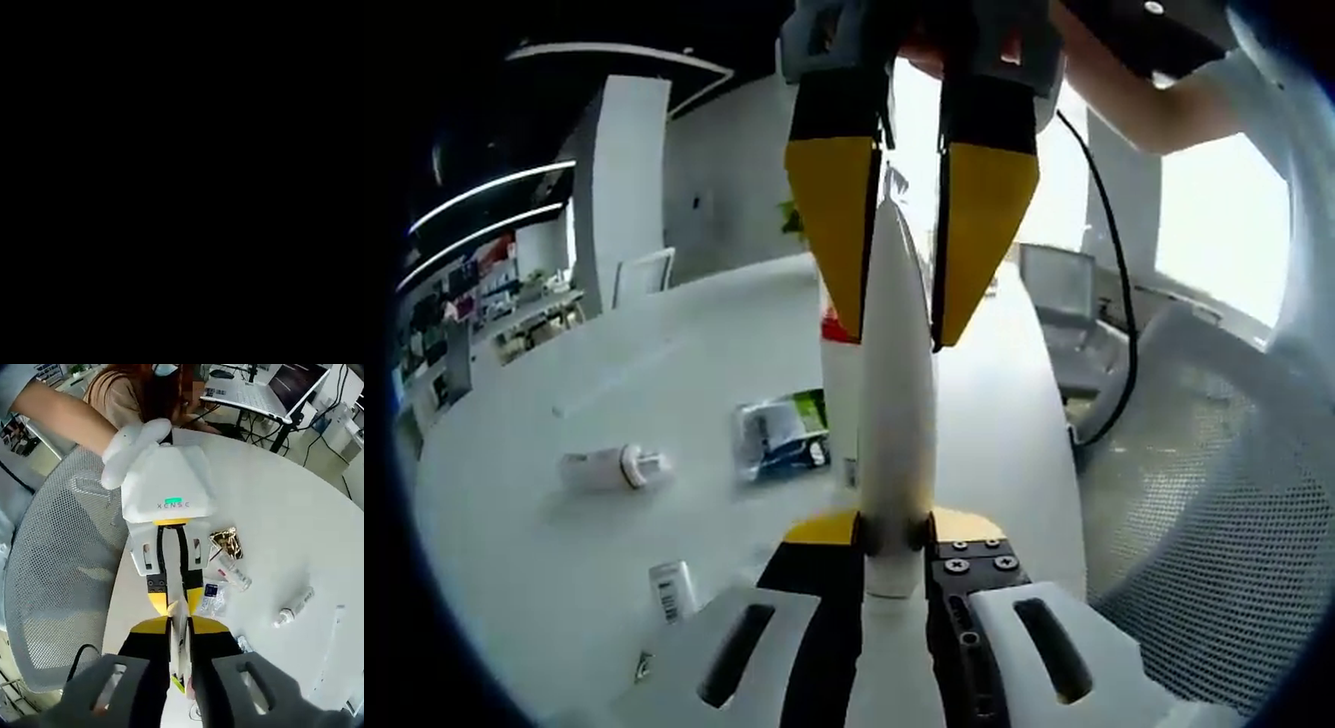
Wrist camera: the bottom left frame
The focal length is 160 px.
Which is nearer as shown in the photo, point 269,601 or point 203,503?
point 203,503

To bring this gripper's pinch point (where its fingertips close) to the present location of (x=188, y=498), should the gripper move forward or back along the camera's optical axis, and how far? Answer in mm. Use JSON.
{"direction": "back", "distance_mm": 39}

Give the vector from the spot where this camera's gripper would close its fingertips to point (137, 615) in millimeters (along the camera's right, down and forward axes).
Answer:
(-89, 67, 129)

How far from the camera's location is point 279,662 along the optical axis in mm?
229

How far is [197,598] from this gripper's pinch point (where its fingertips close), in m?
0.051

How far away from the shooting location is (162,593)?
0.171m

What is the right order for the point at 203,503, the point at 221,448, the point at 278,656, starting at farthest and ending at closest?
the point at 221,448 > the point at 278,656 > the point at 203,503

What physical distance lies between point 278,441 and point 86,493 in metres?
0.707

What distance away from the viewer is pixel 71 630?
0.762 ft

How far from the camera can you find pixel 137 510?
3.48 inches

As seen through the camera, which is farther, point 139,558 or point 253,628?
point 253,628

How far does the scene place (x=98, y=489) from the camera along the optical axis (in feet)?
0.813

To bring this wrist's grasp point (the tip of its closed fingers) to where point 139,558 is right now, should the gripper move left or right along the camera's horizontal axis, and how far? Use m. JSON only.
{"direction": "left", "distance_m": 0.055}

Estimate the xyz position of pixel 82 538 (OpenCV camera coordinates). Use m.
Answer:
(-0.182, -0.013, 0.255)

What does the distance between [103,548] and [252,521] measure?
1.039 feet

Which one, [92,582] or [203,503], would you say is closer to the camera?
[203,503]

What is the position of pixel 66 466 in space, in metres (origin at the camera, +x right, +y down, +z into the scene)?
(-0.176, -0.122, 0.173)

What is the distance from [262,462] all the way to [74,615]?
0.594 meters

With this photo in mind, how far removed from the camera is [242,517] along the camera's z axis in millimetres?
313

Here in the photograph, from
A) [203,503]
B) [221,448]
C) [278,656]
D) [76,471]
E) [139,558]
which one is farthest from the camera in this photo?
[221,448]

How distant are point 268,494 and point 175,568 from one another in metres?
0.281

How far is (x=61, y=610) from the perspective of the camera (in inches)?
8.85

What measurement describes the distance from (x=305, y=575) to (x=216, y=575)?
221mm

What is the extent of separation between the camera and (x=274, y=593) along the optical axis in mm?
272

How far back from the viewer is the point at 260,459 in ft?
1.204

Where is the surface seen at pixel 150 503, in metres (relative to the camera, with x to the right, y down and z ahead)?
(-0.018, -0.024, 0.088)

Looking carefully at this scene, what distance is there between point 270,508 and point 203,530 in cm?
25.5
